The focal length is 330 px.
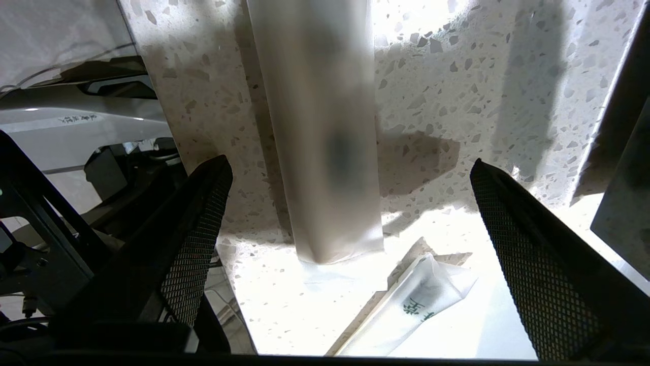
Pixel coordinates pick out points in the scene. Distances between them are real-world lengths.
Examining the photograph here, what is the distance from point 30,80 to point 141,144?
41.4 cm

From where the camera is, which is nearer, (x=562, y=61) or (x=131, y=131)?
(x=562, y=61)

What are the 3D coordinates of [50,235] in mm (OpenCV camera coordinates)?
(-189, 33, 224)

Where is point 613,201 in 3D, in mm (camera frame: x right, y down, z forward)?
(115, 6, 132)

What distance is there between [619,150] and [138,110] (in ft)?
2.63

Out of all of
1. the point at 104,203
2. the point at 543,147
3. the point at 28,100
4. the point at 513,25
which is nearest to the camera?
the point at 513,25

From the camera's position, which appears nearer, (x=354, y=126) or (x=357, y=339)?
(x=354, y=126)

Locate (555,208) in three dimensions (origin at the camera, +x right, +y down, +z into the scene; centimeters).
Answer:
(10.8, 1.0, 15.5)

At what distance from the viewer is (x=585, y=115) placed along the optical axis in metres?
0.13

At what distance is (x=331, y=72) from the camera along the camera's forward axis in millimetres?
112

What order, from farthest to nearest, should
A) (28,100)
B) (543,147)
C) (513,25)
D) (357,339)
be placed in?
(28,100) > (357,339) > (543,147) > (513,25)

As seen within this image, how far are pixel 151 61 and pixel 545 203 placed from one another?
0.17m

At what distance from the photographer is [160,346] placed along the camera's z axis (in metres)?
0.06

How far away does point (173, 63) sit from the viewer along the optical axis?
0.11 meters

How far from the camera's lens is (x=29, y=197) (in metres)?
0.21

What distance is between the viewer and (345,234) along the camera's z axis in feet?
0.50

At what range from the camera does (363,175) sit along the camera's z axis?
136mm

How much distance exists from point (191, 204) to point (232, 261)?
0.07 metres

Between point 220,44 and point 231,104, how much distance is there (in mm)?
20

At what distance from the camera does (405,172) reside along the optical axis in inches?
5.40

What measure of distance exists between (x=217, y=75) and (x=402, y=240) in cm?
10.7

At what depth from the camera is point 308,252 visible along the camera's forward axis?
0.16m

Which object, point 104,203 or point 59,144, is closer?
point 59,144
